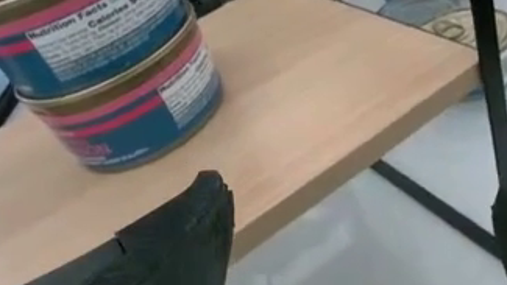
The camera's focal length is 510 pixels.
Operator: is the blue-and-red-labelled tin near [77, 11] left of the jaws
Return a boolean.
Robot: true
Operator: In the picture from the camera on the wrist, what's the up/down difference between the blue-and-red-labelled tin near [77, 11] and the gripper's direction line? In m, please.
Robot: up by 0.027 m
